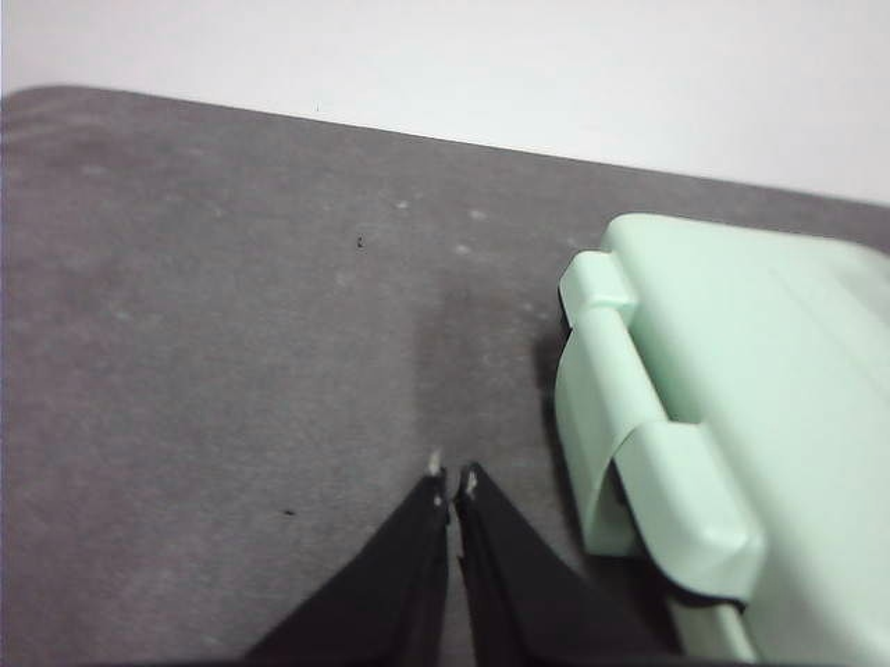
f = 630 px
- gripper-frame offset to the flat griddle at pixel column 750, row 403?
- 9.7 cm to the right, then 2.5 cm down, then 8.5 cm forward
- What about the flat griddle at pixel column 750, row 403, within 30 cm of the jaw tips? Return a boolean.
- True
